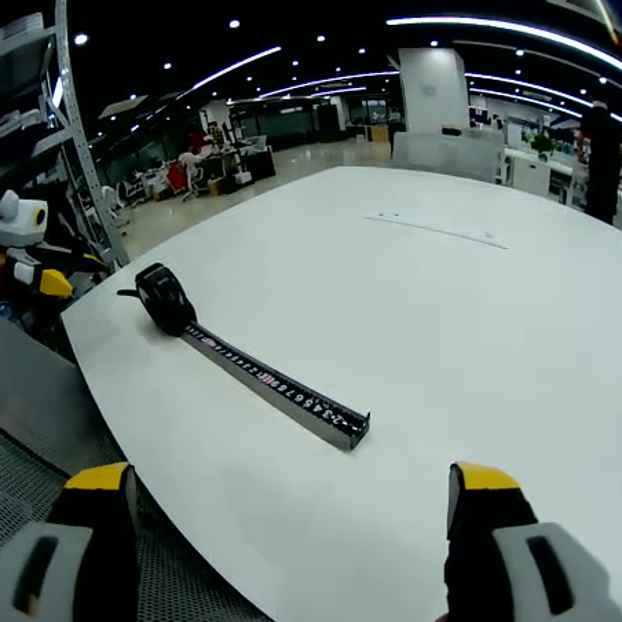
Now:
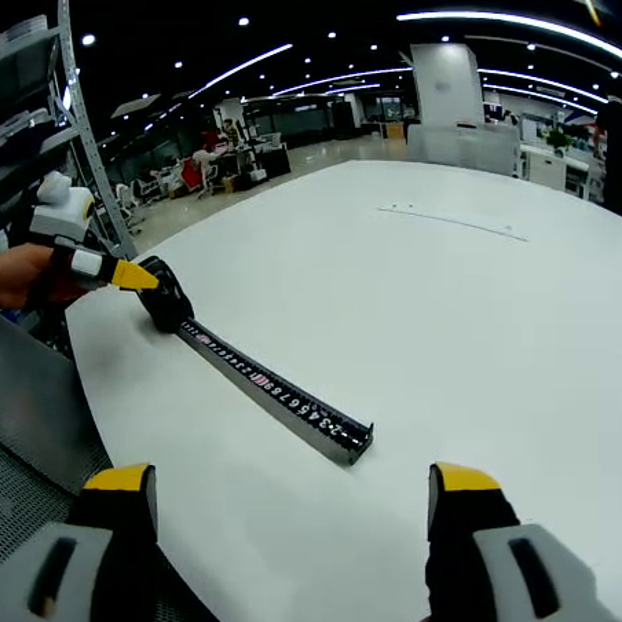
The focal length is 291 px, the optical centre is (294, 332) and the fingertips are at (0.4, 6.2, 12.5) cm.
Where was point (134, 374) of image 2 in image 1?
[141, 375]
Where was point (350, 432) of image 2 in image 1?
[350, 421]
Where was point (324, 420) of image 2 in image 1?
[326, 411]
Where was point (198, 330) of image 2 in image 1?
[203, 334]
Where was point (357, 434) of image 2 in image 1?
[355, 422]
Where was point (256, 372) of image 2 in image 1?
[262, 371]
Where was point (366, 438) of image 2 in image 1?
[364, 425]
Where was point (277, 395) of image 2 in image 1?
[283, 391]
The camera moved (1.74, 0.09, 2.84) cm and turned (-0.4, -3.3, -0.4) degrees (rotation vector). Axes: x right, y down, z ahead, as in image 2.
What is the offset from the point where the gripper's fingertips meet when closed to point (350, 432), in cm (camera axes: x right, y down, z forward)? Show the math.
Match in image 1: (350, 421)
Lens distortion: small
With the camera's turn undone = (350, 421) rotated by (0.4, 3.3, 0.4) degrees = (367, 420)
Disparity in x = 367 − 350 = 17 px
Pixels from centre = 367 − 294 = 73 px
Depth = (focal length × move right − pixels from centre × move ahead) / disparity = (291 × 1.74 − 73 × 2.84) / 17 = (506.34 − 207.32) / 17 = 299.02 / 17 = 17.6 cm
Right of the camera ≈ 3.6 cm
Down from the camera ≈ 6.4 cm
From the fingertips = (right, down, depth) − fingertips = (3.6, 6.4, 17.6) − (0.4, 6.2, 12.5) = (3.2, 0.2, 5.1) cm
Would closing now pinch that exact spot? no
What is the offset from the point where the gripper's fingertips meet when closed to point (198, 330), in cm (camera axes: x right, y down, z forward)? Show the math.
Match in image 1: (203, 334)
Lens distortion: small
With the camera's turn undone = (203, 334) rotated by (0.4, 3.3, 0.4) degrees = (221, 331)
Disparity in x = 221 − 198 = 23 px
Pixels from centre = 221 − 294 = -73 px
Depth = (focal length × move right − pixels from centre × move ahead) / disparity = (291 × 1.74 − (-73) × 2.84) / 23 = (506.34 − (-207.32)) / 23 = 713.66 / 23 = 31.0 cm
Right of the camera ≈ -10.6 cm
Down from the camera ≈ -0.2 cm
From the fingertips = (right, down, depth) − fingertips = (-10.6, -0.2, 31.0) − (0.4, 6.2, 12.5) = (-11.0, -6.4, 18.5) cm
Would closing now pinch that exact spot? no
